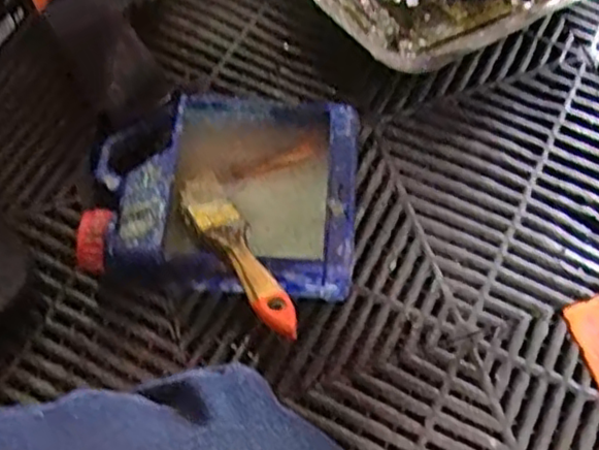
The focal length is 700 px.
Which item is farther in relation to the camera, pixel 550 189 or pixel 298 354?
pixel 550 189

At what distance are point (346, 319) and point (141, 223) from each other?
0.163 metres

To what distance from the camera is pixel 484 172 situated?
1.883ft

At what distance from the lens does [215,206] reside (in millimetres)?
495

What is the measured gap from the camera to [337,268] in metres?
0.486

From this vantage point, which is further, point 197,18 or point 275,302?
point 197,18

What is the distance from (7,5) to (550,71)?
0.461 metres

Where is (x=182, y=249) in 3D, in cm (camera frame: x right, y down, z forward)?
(-8.0, 1.7, 48.5)

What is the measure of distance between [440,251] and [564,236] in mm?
99

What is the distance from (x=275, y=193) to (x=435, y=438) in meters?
0.212

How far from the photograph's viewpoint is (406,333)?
508 mm

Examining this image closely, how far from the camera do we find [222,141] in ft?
1.750

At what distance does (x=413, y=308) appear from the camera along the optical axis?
51.6 centimetres

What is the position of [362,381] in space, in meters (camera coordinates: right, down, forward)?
(0.045, 0.112, 0.498)

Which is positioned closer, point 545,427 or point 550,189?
point 545,427

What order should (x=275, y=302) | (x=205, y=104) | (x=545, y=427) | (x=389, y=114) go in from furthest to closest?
1. (x=389, y=114)
2. (x=205, y=104)
3. (x=545, y=427)
4. (x=275, y=302)

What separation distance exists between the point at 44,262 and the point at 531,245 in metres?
0.373

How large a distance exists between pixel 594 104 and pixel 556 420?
0.267 m

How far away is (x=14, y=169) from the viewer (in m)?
0.697

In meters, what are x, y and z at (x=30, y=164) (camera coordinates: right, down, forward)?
(-0.269, -0.060, 0.708)

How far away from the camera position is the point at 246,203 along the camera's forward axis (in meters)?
0.531

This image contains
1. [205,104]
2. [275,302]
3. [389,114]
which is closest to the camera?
[275,302]

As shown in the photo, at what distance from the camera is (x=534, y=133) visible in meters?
0.578
